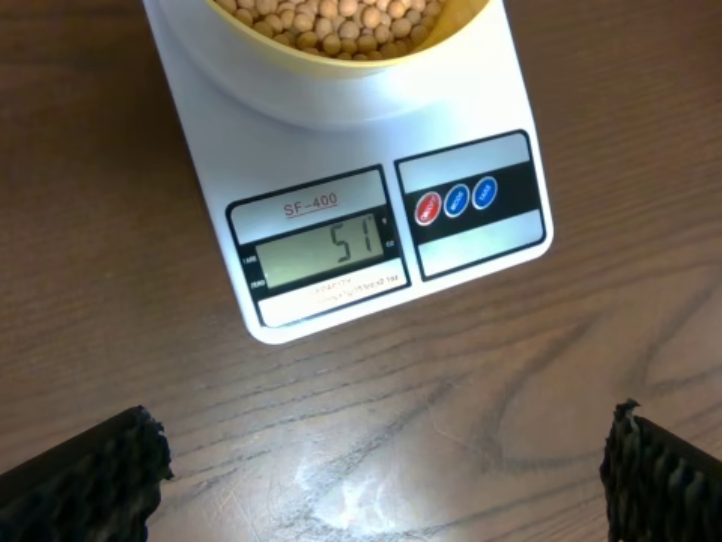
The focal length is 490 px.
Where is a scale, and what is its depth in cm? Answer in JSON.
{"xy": [373, 179], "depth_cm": 21.0}
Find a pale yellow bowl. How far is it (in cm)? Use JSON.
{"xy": [346, 66], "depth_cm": 14.5}
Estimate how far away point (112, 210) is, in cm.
20.3
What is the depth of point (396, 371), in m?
0.236
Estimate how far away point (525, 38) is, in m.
0.252
